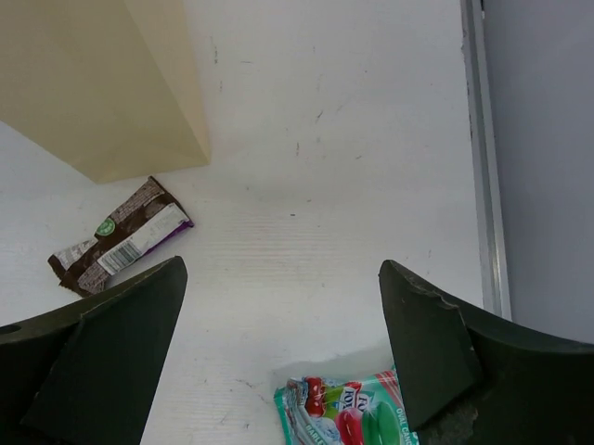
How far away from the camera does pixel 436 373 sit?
9.2 centimetres

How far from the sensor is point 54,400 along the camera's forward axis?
70mm

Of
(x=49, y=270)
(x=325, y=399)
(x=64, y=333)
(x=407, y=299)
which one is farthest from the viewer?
(x=49, y=270)

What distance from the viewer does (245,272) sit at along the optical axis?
34.4 centimetres

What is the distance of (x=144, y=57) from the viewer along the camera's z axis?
0.640ft

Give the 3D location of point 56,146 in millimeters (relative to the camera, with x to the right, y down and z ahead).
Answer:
(-181, -62, 270)

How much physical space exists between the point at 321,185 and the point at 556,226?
22.4 cm

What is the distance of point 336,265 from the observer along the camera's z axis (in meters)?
0.352

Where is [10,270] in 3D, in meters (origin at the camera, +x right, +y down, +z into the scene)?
(-0.261, 0.039, 0.327)

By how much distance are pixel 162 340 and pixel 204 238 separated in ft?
0.740

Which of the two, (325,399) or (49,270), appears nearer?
(325,399)

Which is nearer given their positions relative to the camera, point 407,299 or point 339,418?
point 407,299

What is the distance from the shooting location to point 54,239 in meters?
0.335

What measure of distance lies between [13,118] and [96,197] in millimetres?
128

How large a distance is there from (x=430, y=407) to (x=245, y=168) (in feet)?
0.984

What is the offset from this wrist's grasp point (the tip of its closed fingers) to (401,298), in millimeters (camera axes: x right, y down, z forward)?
(41, 7, -28)

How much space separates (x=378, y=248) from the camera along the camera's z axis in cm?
35.9

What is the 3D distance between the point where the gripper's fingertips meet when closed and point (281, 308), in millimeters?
200

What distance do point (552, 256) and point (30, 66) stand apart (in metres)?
0.423

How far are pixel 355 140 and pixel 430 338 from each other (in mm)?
307

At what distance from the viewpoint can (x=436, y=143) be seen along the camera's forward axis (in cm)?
38.5

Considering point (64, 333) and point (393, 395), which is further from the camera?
point (393, 395)

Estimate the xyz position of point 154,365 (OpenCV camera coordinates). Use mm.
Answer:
(-47, 45, 119)

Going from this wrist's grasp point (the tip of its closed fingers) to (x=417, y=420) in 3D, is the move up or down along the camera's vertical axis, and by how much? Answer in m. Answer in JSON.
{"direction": "down", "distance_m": 0.040}

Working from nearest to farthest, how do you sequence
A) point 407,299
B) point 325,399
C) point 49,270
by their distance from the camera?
point 407,299, point 325,399, point 49,270

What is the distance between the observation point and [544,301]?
34.7cm

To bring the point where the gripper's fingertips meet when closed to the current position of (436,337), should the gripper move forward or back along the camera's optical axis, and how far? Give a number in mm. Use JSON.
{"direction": "back", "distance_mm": 58}
